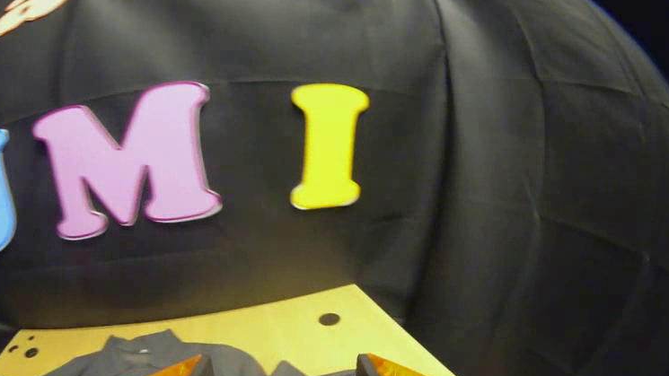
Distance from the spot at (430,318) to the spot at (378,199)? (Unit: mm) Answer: 417 mm
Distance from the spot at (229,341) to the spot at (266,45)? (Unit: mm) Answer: 715 mm
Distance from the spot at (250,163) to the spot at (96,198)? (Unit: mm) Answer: 315 mm
